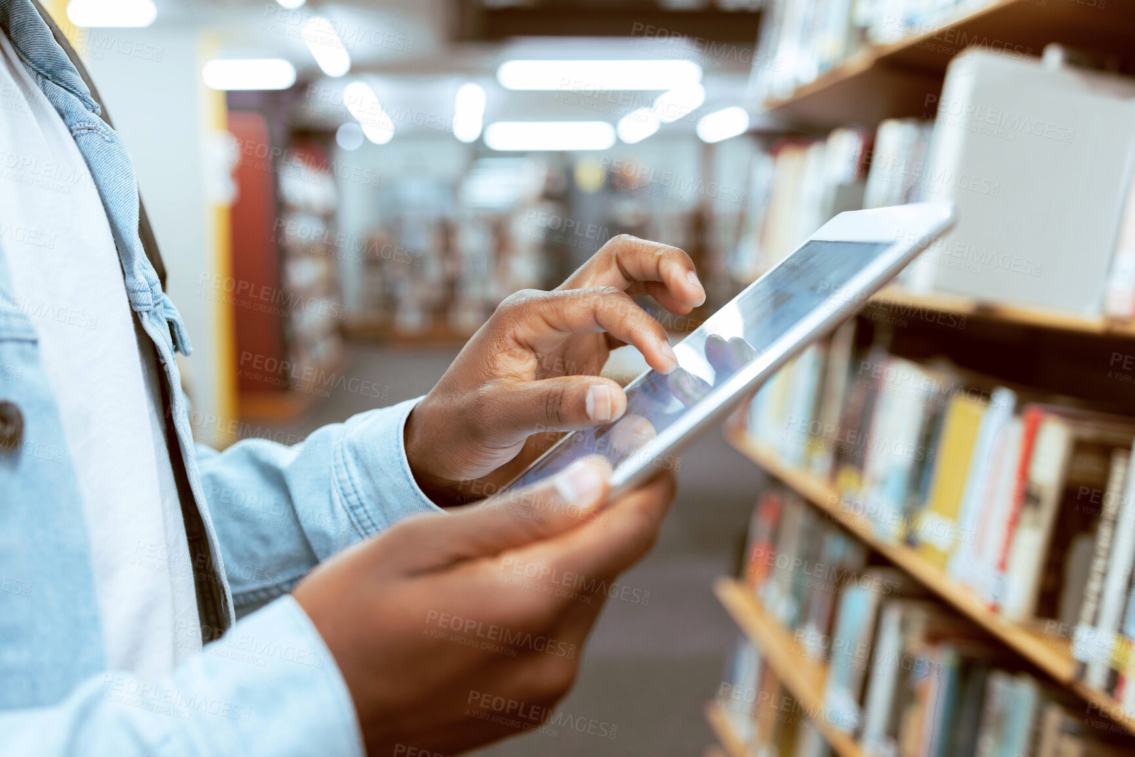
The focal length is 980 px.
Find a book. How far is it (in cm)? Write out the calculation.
Location: (1102, 547)
Endpoints: (1077, 676), (1120, 449)
Span in the image = √((1120 - 1077)² + (676 - 449)²) = 231 px
True span ≈ 21.0 cm
Depth = focal length × true span / span in the image = 980 × 21.0 / 231 = 89.1 cm
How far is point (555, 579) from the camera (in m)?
0.49
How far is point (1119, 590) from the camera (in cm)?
85.7
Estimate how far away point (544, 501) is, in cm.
50.4
